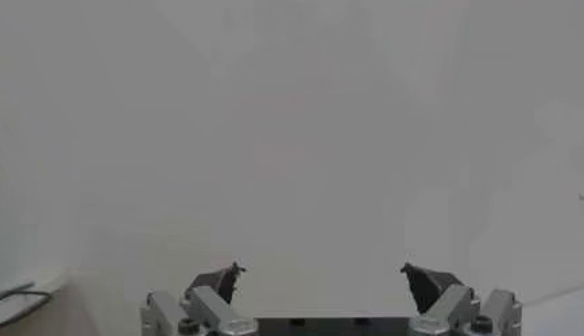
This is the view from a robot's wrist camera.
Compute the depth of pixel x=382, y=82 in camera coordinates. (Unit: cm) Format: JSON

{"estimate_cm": 60.7}

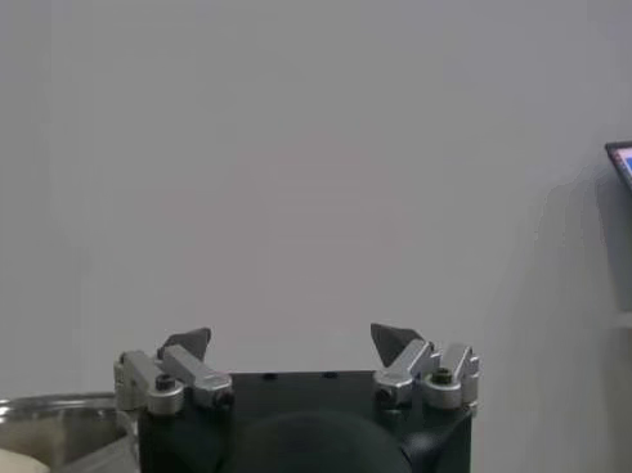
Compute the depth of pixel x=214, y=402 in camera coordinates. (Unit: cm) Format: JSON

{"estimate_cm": 14.3}

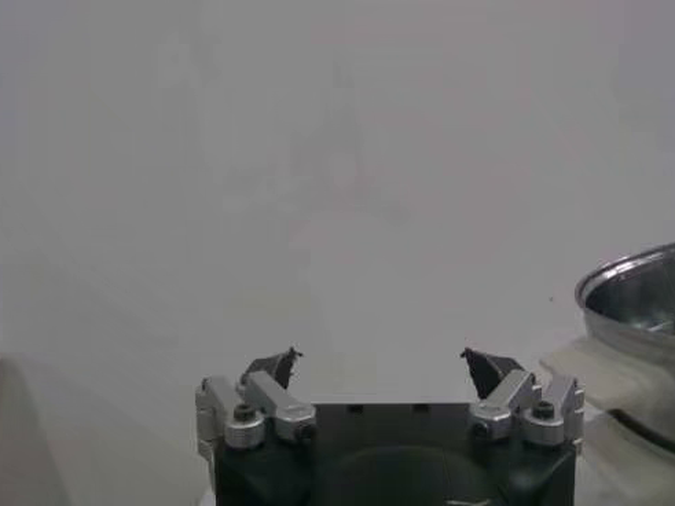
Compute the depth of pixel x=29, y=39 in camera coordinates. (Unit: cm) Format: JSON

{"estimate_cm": 55.4}

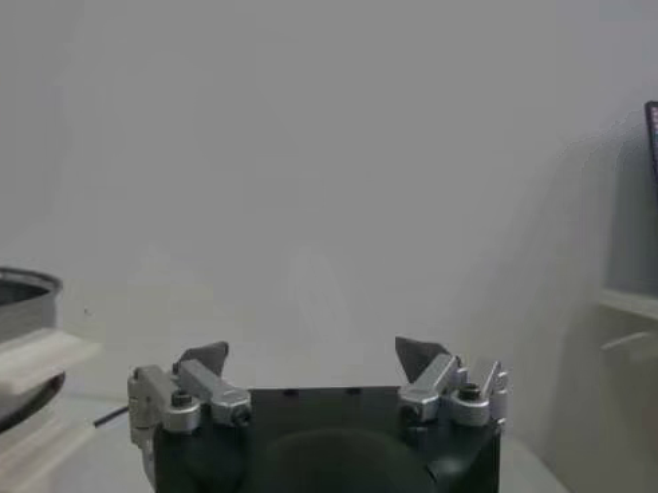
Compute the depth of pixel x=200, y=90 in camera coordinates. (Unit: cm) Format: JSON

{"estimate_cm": 62.1}

